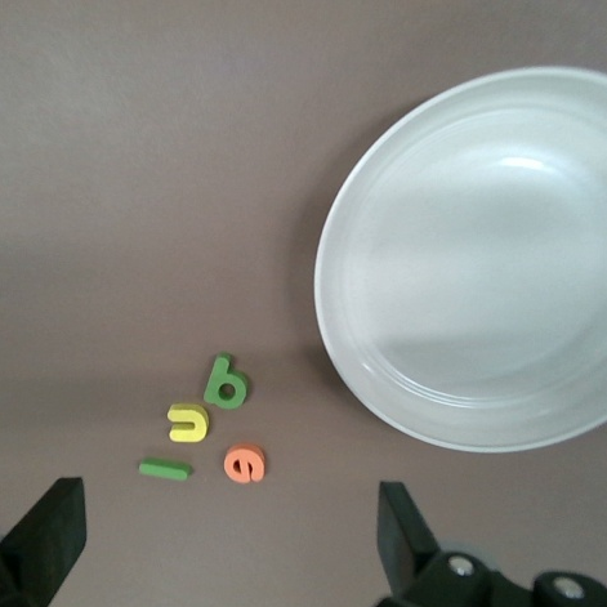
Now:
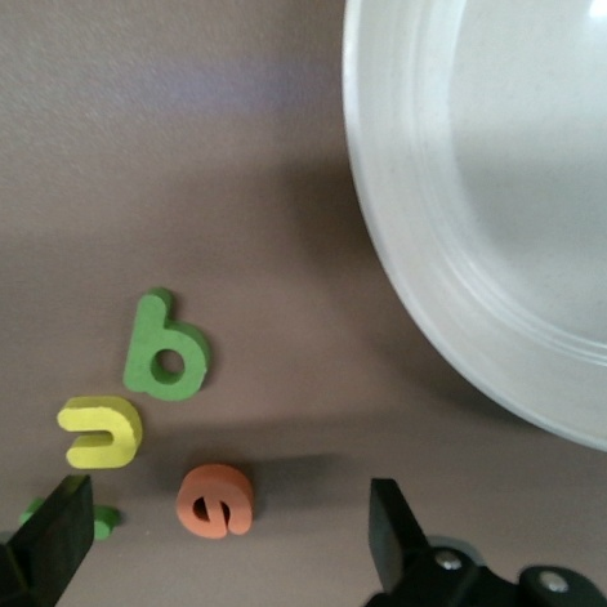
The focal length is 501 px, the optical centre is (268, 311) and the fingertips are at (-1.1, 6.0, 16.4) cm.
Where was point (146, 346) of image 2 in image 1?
[216, 381]
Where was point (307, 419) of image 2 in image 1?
[295, 421]
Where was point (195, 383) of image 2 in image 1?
[239, 400]
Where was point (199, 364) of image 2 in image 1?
[242, 391]
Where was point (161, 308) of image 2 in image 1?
[226, 364]
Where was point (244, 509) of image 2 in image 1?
[260, 467]
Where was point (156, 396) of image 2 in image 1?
[219, 406]
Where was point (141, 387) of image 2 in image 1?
[212, 401]
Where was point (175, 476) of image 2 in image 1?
[225, 447]
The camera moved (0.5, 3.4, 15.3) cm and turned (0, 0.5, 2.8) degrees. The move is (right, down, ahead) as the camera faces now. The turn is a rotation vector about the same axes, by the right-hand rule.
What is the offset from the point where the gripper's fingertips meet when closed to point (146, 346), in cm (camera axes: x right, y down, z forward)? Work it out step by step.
Match in image 1: (216, 381)
Lens distortion: small
Corrected for the turn = (216, 381) rotated by (0, -0.5, -2.8) degrees = (215, 384)
Parallax in x = 215 - 146 = 69 px
Pixels from centre = 215 - 268 = -53 px
Depth = (focal length * move right - pixels from centre * move ahead) / parallax = (501 * 0.5 - (-53) * 15.3) / 69 = (250.5 - (-810.9)) / 69 = 1061.4 / 69 = 15.4 cm
Right of the camera = (x - centre x) * depth / focal length = (146 - 268) * 15.4 / 501 = -3.8 cm
Down from the camera = (y - centre y) * depth / focal length = (346 - 311) * 15.4 / 501 = 1.1 cm
Offset = (right, down, depth) - fingertips = (-3.8, 1.1, 15.4) - (-1.1, 6.0, 16.4) = (-2.7, -4.9, -1.0) cm
Is that point where the fingertips would close? no
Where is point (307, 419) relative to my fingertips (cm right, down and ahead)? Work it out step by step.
Match in image 1: (295, 421)
Lens distortion: small
Corrected for the turn = (295, 421) rotated by (0, -0.5, -2.8) degrees = (296, 420)
Parallax in x = 296 - 307 = -11 px
Pixels from centre = 296 - 268 = 28 px
Depth = (focal length * move right - pixels from centre * move ahead) / parallax = (501 * 0.5 - 28 * 15.3) / (-11) = (250.5 - 428.4) / (-11) = -177.9 / (-11) = 16.2 cm
Right of the camera = (x - centre x) * depth / focal length = (307 - 268) * 16.2 / 501 = 1.3 cm
Down from the camera = (y - centre y) * depth / focal length = (419 - 311) * 16.2 / 501 = 3.5 cm
Offset = (right, down, depth) - fingertips = (1.3, 3.5, 16.2) - (-1.1, 6.0, 16.4) = (2.4, -2.5, -0.2) cm
Is that point where the fingertips would close? no
